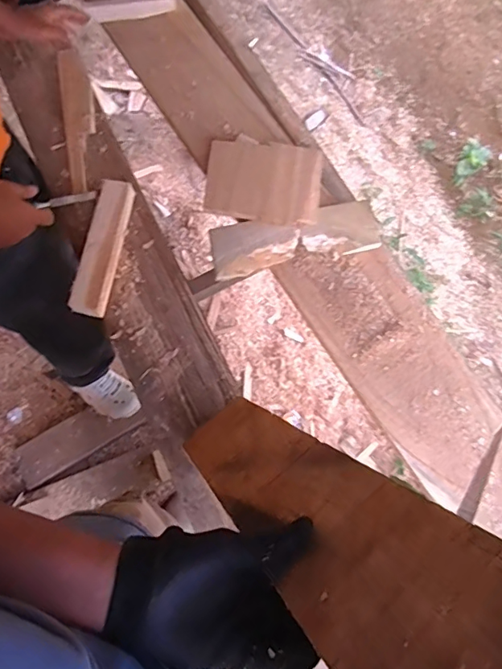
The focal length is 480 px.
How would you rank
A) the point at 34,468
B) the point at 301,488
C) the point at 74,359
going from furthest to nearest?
the point at 34,468, the point at 74,359, the point at 301,488

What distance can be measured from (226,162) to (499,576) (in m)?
0.753

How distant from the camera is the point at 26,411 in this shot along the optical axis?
1383 millimetres

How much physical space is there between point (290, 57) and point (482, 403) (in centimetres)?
200.8

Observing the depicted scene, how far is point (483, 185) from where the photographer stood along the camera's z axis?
2.213m

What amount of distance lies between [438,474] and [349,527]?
1.567 feet

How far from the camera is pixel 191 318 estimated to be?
2.639 ft

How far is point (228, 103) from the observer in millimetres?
913

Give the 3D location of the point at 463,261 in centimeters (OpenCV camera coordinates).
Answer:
(99.0, -33.9, 223.0)

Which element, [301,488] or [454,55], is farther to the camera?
[454,55]

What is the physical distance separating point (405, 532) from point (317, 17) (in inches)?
101.11

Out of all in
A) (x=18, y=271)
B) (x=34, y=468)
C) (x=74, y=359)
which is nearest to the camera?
(x=18, y=271)

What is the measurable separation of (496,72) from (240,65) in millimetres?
1933

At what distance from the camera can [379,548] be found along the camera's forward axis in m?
0.317

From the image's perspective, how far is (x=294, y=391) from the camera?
5.059 feet

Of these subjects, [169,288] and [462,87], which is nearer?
[169,288]

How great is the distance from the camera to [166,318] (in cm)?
80.7

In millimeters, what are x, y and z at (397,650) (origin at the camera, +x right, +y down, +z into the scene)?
(76, 164, 249)

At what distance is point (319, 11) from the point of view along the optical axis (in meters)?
2.279

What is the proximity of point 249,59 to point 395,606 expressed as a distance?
3.301 feet

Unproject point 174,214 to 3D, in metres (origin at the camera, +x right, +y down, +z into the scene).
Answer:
(-0.244, -0.385, 1.536)

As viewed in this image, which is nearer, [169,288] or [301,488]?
[301,488]

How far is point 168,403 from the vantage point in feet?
2.546
